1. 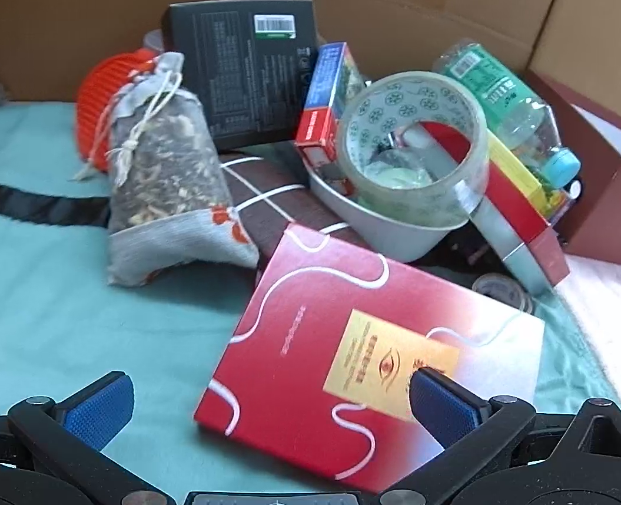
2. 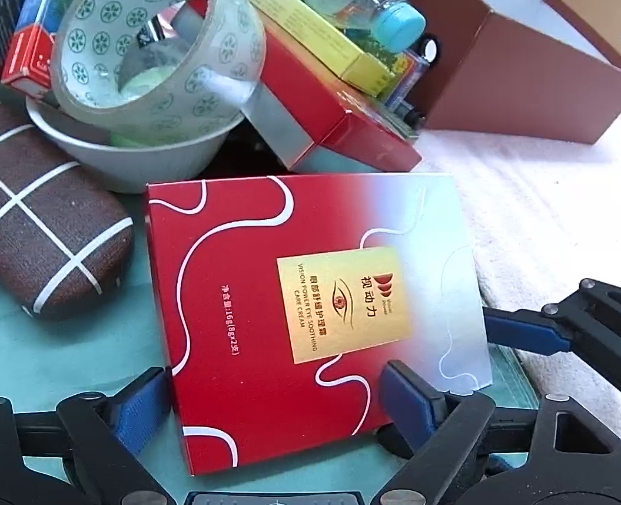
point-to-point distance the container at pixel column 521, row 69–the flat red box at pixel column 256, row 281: 26.0 cm.
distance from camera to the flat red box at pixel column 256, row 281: 15.1 cm.
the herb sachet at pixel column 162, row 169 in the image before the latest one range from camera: 20.9 cm.
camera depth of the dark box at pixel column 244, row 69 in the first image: 26.9 cm.
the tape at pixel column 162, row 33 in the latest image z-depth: 21.0 cm.
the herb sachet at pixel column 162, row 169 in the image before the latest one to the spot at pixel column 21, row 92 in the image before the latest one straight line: 28.3 cm.
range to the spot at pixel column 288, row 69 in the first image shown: 28.2 cm.
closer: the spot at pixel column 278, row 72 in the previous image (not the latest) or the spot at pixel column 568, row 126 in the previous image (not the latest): The spot at pixel column 278, row 72 in the previous image (not the latest).
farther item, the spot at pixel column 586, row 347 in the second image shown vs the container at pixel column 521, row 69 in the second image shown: The container at pixel column 521, row 69 in the second image shown.
